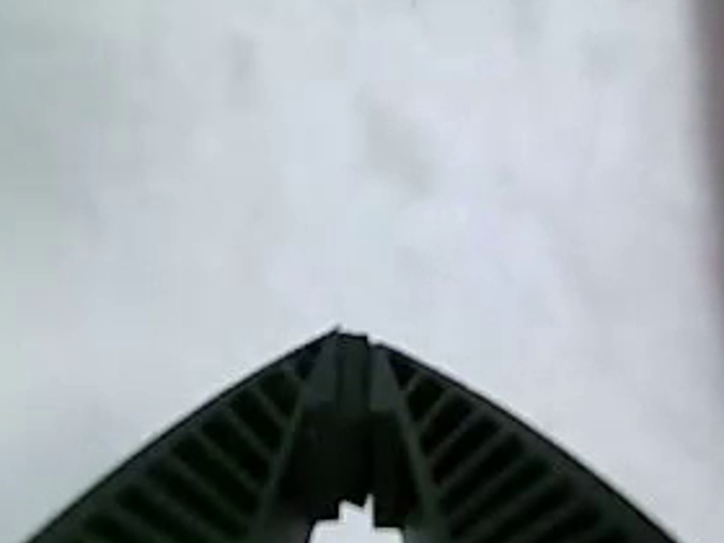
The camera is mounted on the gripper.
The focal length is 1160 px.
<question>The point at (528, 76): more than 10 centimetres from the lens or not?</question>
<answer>Yes</answer>
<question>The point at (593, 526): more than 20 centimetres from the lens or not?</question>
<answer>No</answer>
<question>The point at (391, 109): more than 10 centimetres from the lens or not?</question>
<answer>Yes</answer>
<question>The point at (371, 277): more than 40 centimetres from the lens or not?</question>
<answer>No</answer>
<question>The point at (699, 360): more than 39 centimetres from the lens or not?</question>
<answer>No</answer>
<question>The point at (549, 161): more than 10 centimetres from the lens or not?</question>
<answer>Yes</answer>
